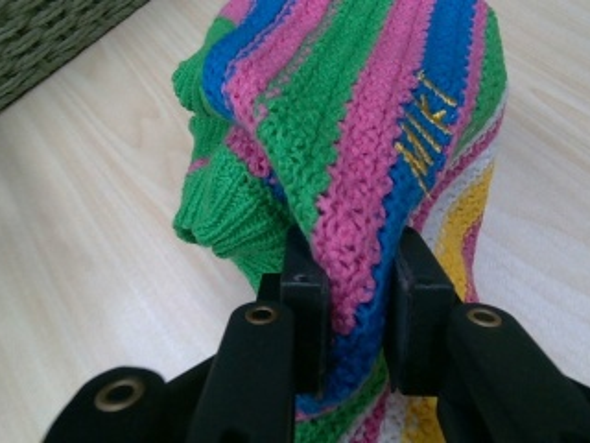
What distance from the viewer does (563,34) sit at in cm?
22.0

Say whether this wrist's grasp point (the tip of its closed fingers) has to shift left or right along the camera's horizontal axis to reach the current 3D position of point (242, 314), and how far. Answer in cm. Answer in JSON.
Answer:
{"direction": "left", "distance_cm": 2.2}

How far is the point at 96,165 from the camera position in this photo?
26.4 cm

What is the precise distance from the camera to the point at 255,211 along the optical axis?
105mm

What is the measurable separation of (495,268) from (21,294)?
10.44 inches

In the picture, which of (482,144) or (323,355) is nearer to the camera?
(323,355)

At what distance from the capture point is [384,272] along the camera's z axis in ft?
0.265

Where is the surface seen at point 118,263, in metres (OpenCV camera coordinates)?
(-0.102, 0.024, 0.235)

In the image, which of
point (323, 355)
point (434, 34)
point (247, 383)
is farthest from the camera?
point (434, 34)

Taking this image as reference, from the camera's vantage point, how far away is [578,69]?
0.692ft

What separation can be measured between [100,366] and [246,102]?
0.187 meters

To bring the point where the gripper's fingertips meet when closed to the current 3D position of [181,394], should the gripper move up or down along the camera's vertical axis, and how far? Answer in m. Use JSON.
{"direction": "down", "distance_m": 0.020}

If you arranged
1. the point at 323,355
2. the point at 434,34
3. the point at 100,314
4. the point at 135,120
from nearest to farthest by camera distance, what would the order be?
the point at 323,355 < the point at 434,34 < the point at 100,314 < the point at 135,120

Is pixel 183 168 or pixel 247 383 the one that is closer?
pixel 247 383

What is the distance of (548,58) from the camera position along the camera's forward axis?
0.217 meters

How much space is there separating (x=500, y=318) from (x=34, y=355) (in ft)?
0.815

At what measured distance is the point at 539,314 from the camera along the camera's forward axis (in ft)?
0.577

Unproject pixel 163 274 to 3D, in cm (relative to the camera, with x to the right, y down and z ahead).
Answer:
(-7.3, 2.9, 22.6)

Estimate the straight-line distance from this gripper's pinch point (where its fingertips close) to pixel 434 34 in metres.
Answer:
0.067

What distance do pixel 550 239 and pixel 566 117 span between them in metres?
0.069

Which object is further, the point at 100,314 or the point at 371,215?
the point at 100,314

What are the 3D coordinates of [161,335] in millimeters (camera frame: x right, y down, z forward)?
(-70, 60, 214)

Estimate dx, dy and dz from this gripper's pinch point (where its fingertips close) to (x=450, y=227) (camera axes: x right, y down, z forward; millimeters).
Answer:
(35, -4, 9)

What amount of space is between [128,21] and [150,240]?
7.06 inches

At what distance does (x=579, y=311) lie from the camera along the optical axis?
0.173 m

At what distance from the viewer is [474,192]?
12.9 cm
